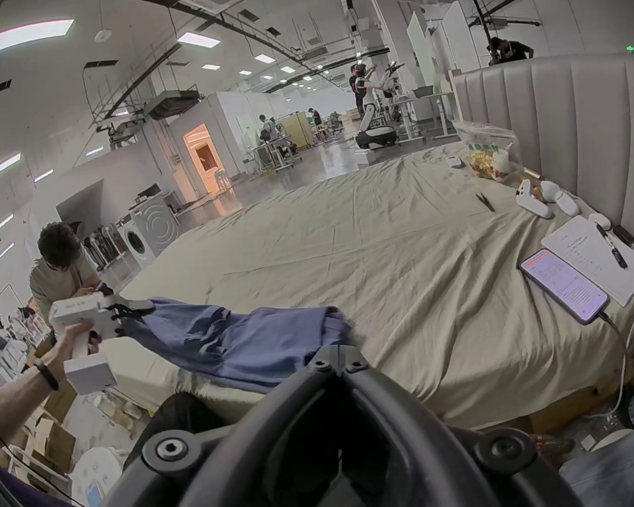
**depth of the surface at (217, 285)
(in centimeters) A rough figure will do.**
It's roughly 69 cm from the lens.

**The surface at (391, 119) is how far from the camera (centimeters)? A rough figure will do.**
Somewhere near 474 cm.

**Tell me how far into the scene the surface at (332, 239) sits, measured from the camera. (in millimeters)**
I'd say 660 mm.

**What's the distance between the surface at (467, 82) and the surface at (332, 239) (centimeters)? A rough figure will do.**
Close to 91 cm.

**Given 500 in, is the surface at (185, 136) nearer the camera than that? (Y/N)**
Y.

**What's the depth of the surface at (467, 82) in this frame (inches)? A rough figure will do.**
Estimated at 28 in.

